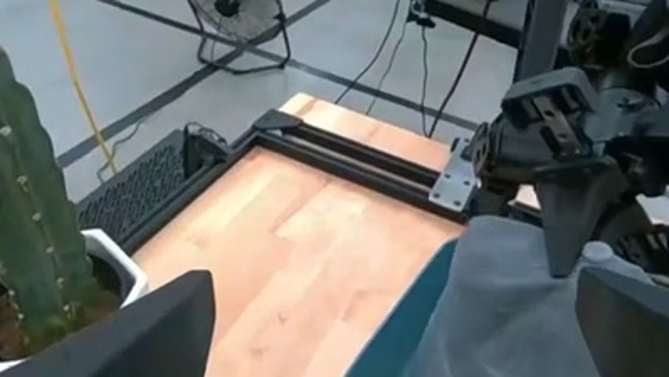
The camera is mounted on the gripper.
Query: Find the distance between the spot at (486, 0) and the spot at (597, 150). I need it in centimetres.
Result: 84.1 cm
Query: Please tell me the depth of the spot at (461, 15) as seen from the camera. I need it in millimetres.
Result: 1118 mm
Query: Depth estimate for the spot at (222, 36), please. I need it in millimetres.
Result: 2930 mm
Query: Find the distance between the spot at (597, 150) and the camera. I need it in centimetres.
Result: 35.4 cm
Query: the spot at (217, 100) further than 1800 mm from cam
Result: yes
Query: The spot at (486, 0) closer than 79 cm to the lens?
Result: no
